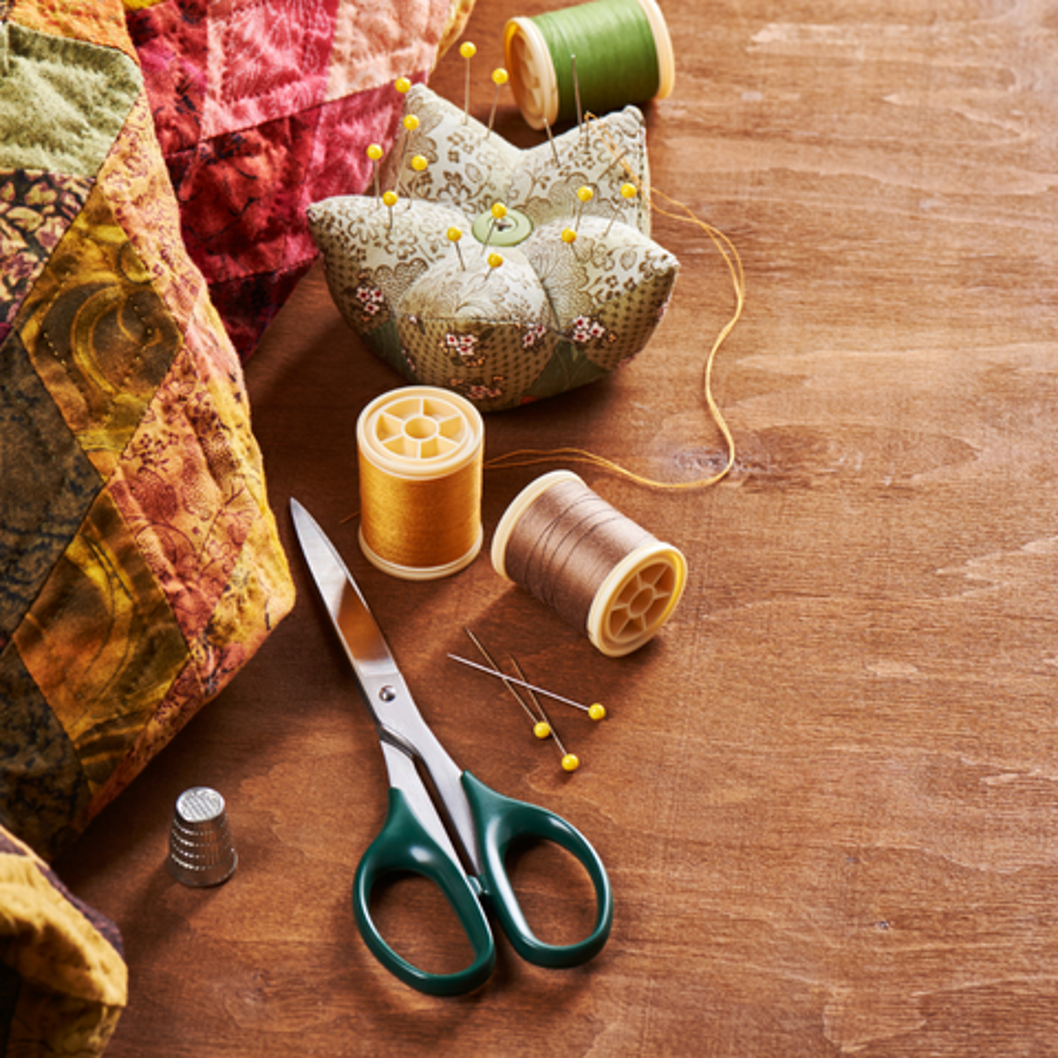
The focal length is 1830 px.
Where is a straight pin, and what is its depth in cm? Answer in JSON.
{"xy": [541, 691], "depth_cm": 50.5}
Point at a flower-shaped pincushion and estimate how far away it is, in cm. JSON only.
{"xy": [534, 276], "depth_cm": 54.5}
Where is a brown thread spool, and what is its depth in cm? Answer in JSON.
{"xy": [589, 563], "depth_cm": 50.2}
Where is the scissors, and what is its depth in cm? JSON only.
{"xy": [424, 821], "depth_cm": 46.8}
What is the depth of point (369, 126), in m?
0.598
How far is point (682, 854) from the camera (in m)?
0.473
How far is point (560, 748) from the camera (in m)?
0.493
